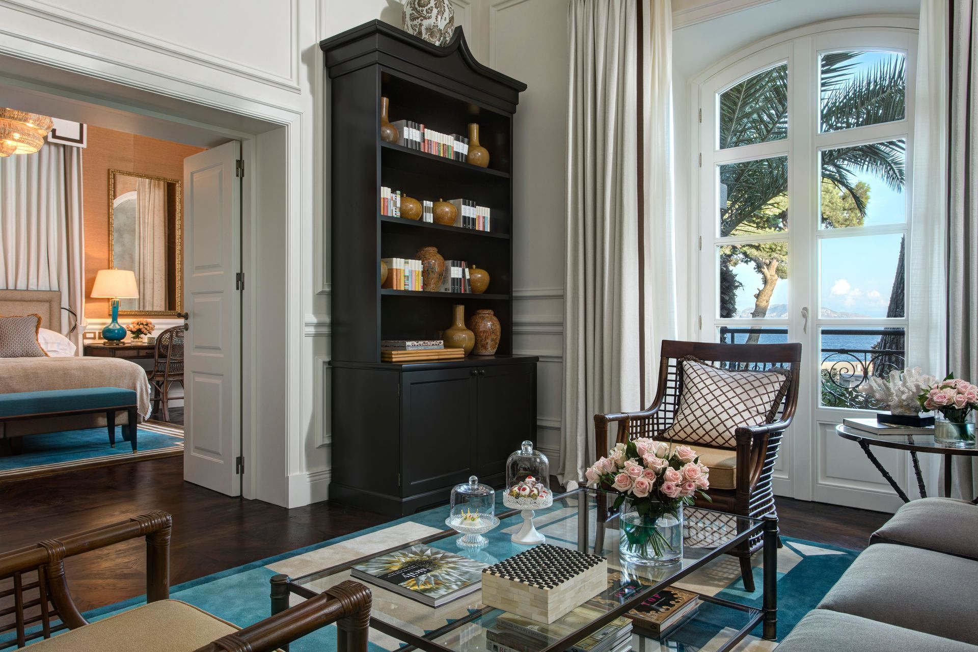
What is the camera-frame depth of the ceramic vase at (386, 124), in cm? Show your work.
Edge pixels: (387, 97), (387, 142)
Actual span parallel to the image plane ≈ 25.2 cm
Span in pixels = 142 − 97 = 45 px
Focal length ≈ 650 px
Depth = focal length × actual span ÷ span in pixels = 650 × 25.2 ÷ 45 = 364.0 cm
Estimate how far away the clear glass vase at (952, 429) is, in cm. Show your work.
Edge pixels: (934, 430), (974, 430)
Actual span parallel to the image plane ≈ 15.0 cm
Span in pixels = 974 − 934 = 40 px
Depth = focal length × actual span ÷ span in pixels = 650 × 15.0 ÷ 40 = 243.8 cm
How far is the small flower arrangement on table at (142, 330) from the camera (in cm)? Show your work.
Edge pixels: (130, 337), (154, 325)
Actual span parallel to the image plane ≈ 29.9 cm
Span in pixels = √((154 − 130)² + (337 − 325)²) = 27 px
Depth = focal length × actual span ÷ span in pixels = 650 × 29.9 ÷ 27 = 719.8 cm
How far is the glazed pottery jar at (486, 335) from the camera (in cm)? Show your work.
Edge pixels: (484, 309), (484, 355)
Actual span parallel to the image plane ≈ 29.7 cm
Span in pixels = 355 − 309 = 46 px
Depth = focal length × actual span ÷ span in pixels = 650 × 29.7 ÷ 46 = 419.7 cm
